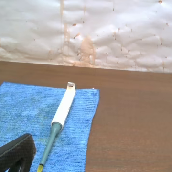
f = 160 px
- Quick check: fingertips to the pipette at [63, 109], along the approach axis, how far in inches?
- 8.7 in
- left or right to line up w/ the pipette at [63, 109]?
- left
